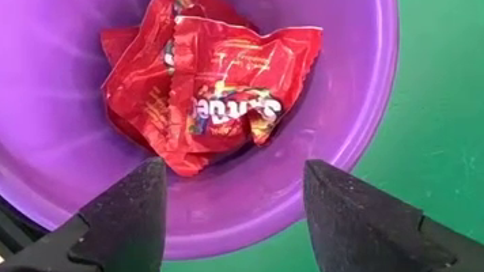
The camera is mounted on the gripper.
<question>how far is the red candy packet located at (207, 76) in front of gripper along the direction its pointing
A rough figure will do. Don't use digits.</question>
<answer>Twelve centimetres</answer>
